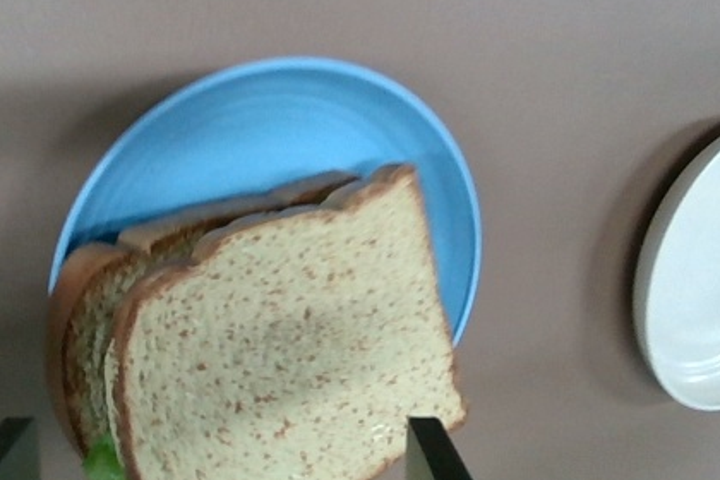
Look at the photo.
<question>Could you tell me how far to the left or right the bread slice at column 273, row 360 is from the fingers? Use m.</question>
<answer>Right: 0.013 m.</answer>
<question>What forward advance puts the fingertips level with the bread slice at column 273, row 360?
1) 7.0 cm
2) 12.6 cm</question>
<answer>1</answer>
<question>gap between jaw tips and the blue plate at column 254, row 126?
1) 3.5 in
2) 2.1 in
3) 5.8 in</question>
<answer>3</answer>
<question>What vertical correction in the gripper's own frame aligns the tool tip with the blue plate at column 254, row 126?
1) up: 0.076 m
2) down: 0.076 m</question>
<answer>1</answer>
